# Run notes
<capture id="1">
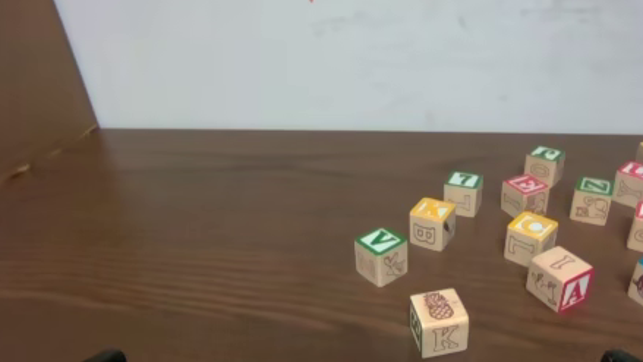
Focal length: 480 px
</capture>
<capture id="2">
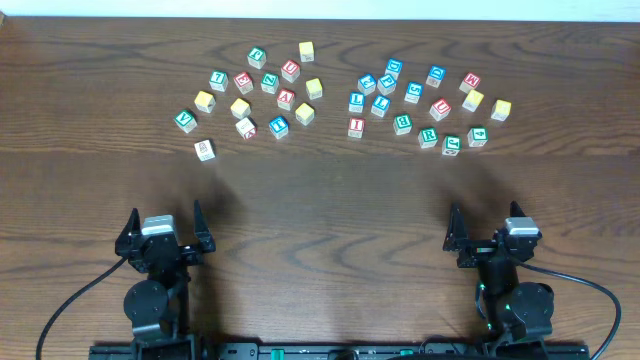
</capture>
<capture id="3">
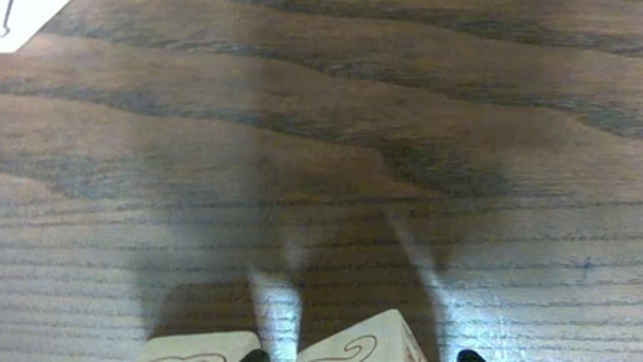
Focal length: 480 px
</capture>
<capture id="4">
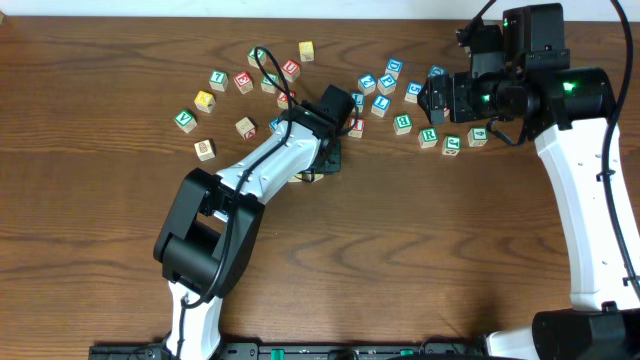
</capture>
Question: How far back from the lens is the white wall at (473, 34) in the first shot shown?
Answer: 54.9cm

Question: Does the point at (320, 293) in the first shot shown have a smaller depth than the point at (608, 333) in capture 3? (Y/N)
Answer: N

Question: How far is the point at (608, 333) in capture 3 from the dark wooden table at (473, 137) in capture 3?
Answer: 6.0cm

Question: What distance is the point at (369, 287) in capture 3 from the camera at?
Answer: 11.4cm

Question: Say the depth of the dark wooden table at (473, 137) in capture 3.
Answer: 10.5cm

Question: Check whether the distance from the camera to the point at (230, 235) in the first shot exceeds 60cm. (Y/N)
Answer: N

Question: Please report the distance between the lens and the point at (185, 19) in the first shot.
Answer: 63.8cm

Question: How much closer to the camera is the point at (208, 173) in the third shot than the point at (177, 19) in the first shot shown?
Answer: 52.8cm

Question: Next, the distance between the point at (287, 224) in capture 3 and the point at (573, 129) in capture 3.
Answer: 6.8cm

